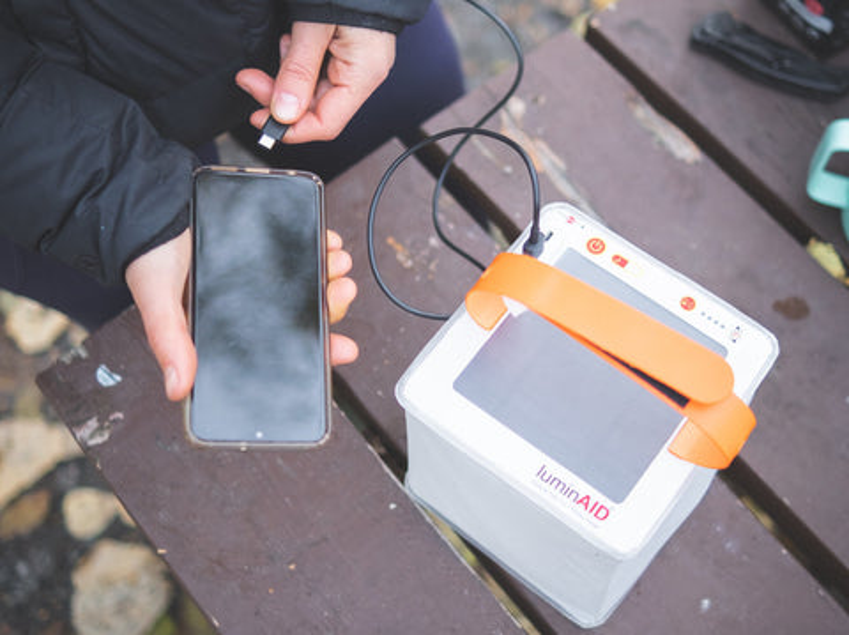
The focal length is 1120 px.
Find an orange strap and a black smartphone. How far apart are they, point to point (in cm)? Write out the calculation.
Orange strap: pixel (625, 345), depth ~ 53.5 cm
Black smartphone: pixel (259, 308), depth ~ 65.7 cm
Gap in the image plane ~ 19.4 cm
Depth gap = 65.7 - 53.5 = 12.2 cm
Distance = sqrt(gap in the image plane**2 + depth gap**2) = sqrt(19.4**2 + 12.2**2) = 22.9 cm
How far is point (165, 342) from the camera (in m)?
0.63
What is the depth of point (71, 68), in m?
0.68
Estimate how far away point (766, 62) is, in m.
0.75
